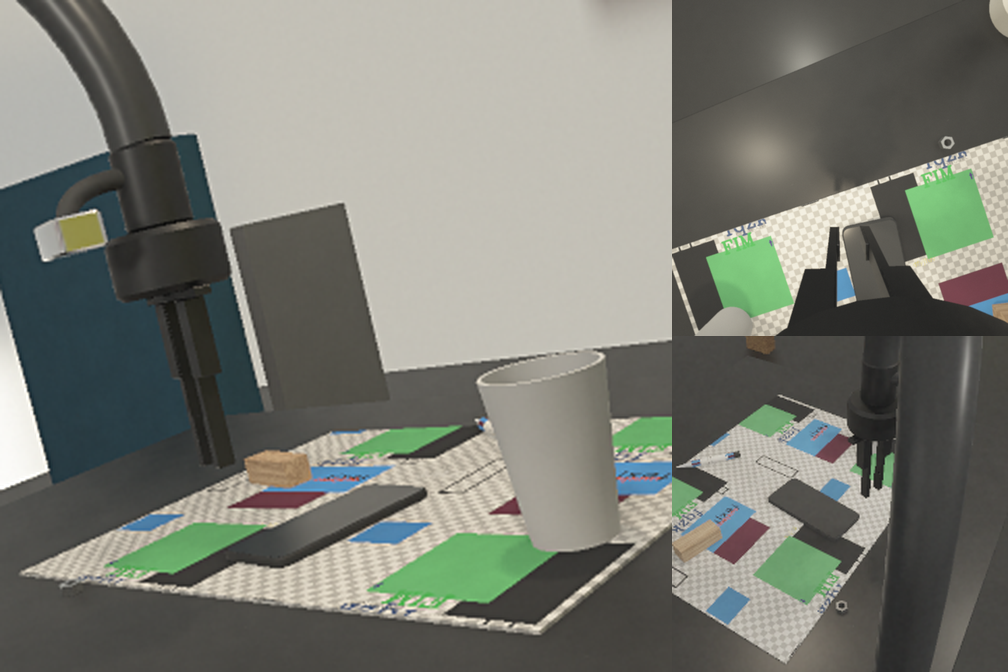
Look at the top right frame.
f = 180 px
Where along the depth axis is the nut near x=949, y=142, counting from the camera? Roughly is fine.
10in
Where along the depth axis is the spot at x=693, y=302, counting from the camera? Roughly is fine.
10in
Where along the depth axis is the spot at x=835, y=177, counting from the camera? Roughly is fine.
10in
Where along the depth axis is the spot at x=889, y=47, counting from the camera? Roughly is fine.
10in
